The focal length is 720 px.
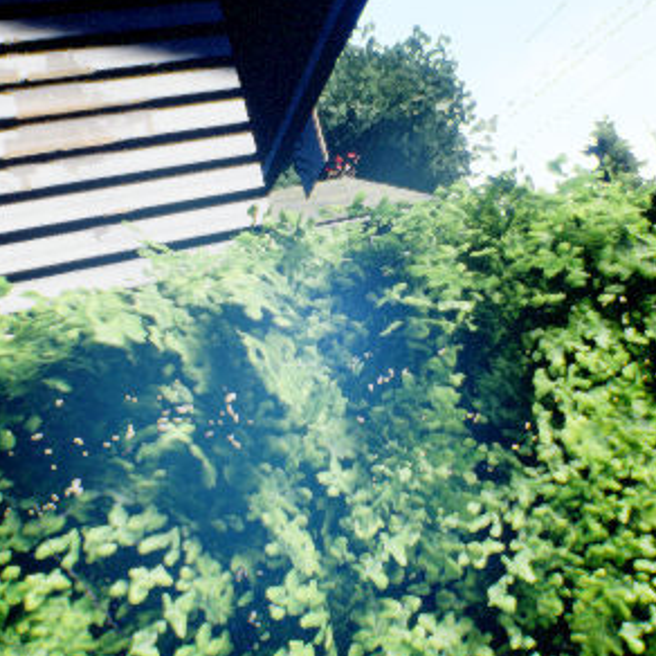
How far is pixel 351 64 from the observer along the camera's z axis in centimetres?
2777

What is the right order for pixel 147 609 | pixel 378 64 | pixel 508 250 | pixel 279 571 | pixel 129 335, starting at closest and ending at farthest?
1. pixel 129 335
2. pixel 147 609
3. pixel 508 250
4. pixel 279 571
5. pixel 378 64

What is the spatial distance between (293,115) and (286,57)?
121cm

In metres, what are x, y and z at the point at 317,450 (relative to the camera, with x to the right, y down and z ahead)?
(-0.03, 0.46, 2.89)

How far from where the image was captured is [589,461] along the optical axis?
9.44ft

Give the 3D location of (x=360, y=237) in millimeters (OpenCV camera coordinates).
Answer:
(136, -373, 2814)

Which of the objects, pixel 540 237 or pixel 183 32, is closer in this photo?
pixel 540 237

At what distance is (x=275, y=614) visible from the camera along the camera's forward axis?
2437 mm

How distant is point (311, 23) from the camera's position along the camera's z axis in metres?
5.82

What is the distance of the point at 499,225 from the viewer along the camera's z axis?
9.92 feet

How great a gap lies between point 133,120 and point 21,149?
2.19 ft

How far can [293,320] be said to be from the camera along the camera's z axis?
9.07 feet

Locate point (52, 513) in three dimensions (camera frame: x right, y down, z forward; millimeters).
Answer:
(-897, 589, 2532)

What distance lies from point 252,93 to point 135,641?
18.6ft

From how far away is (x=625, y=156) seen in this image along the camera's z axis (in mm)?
58916

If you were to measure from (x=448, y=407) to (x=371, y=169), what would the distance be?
1137 inches

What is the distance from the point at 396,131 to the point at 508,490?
26.4 metres

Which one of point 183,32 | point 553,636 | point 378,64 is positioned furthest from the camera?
point 378,64

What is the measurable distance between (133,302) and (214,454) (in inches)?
27.3

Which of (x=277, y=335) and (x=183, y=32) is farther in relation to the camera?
(x=183, y=32)

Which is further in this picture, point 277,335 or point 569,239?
point 569,239

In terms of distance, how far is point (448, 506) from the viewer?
9.23ft

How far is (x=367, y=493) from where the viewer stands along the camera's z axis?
109 inches
